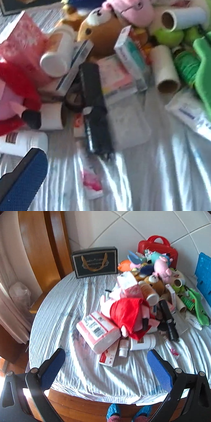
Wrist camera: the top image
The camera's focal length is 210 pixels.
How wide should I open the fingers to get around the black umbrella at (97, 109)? 3.6 cm or so.
